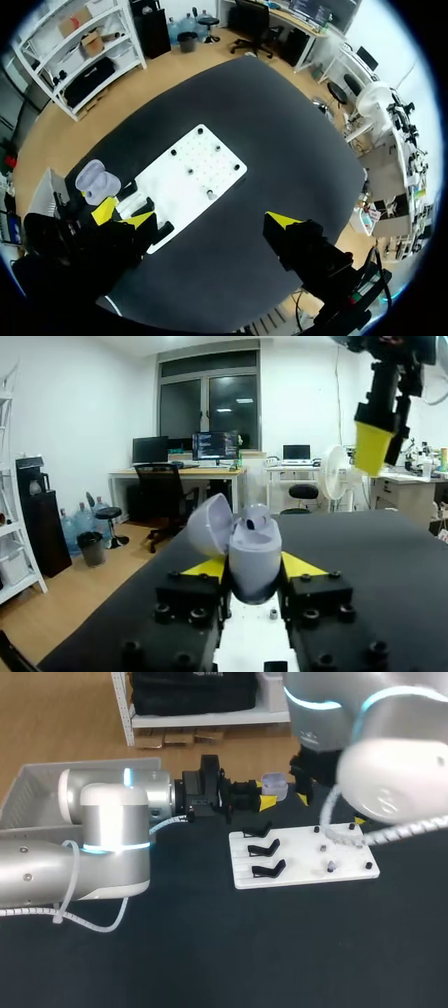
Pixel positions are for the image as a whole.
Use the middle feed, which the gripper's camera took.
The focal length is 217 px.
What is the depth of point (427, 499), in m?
1.202
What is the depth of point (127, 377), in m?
2.550
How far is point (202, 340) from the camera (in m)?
2.551
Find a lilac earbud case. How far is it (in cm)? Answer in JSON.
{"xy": [253, 548], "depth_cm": 9.3}
